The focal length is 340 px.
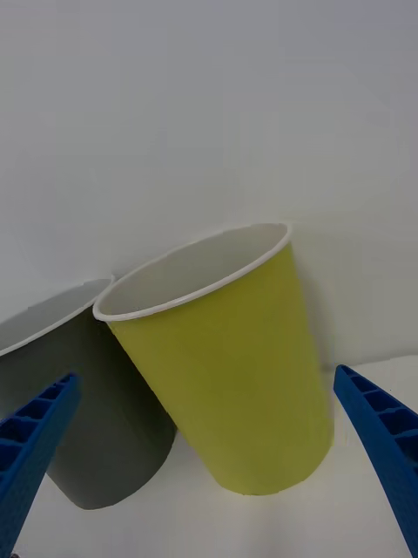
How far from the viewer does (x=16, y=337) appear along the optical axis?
47.1 cm

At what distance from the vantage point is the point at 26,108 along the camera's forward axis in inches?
16.75

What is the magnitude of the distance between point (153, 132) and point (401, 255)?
31.7cm

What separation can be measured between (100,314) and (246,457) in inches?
7.42

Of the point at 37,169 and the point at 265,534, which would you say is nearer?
the point at 265,534

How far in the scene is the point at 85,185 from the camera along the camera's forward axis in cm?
44.1

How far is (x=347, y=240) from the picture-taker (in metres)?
0.393

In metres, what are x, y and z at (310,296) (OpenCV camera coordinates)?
(0.129, 0.022, 0.431)

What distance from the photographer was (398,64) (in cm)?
31.8

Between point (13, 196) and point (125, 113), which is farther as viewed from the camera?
point (13, 196)

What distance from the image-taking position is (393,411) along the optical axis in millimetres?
111

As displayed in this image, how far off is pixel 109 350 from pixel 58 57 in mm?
341

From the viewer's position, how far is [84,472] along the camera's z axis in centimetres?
37.6

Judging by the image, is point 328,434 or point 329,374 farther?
point 329,374

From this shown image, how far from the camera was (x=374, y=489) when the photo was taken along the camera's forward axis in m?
0.297

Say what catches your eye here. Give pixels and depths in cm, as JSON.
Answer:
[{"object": "gray bin", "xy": [104, 436], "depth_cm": 37.2}, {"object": "green bin", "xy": [235, 410], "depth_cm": 29.5}]

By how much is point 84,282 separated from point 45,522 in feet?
0.999

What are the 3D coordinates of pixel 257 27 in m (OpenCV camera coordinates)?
(0.049, -0.247, 0.331)
